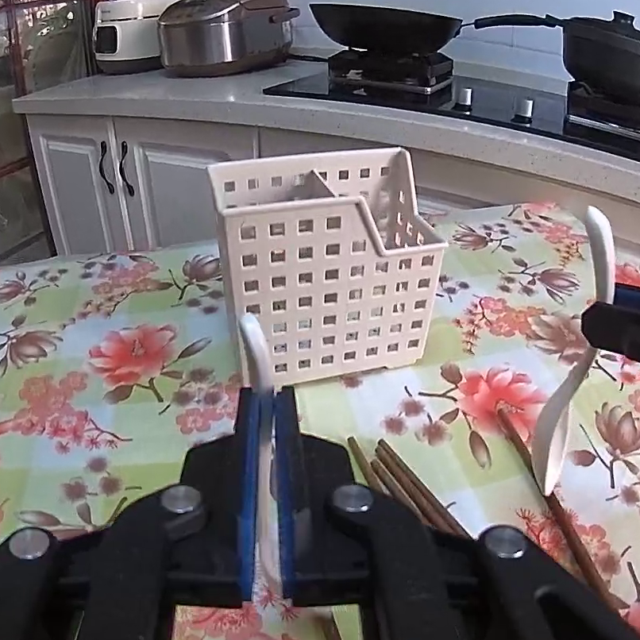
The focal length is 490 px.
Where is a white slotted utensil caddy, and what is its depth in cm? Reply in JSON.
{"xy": [325, 286], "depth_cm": 30.8}
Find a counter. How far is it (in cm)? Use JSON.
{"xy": [190, 95], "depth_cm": 88.3}
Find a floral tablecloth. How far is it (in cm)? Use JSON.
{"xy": [48, 397], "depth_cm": 35.0}
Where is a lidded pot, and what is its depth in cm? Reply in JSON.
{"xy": [619, 59], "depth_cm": 58.8}
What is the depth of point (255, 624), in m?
0.207
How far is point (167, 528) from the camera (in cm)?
7.4
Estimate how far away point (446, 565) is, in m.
0.070
